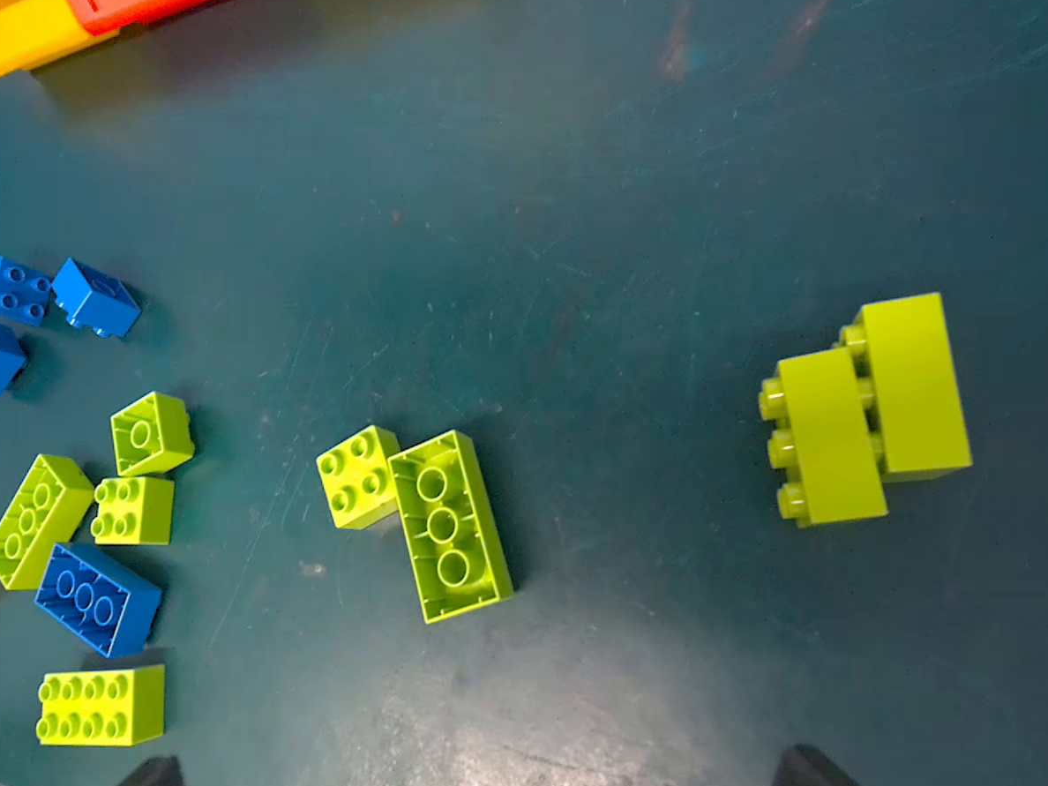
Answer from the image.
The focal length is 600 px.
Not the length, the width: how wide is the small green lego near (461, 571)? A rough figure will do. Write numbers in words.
four centimetres
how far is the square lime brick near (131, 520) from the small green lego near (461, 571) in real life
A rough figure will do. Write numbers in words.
seventeen centimetres
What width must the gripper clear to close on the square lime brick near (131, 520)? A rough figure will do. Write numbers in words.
four centimetres
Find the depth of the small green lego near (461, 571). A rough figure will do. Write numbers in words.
twenty-three centimetres
